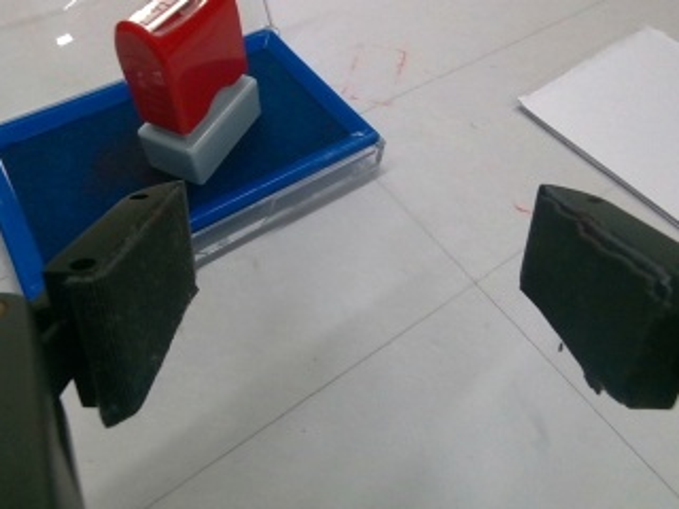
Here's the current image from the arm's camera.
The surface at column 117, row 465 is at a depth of 12.7cm.
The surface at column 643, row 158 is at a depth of 19.8cm.
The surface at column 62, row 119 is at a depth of 17.7cm.
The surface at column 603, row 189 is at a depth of 19.0cm.
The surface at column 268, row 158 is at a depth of 17.2cm.
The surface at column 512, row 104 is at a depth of 21.6cm.
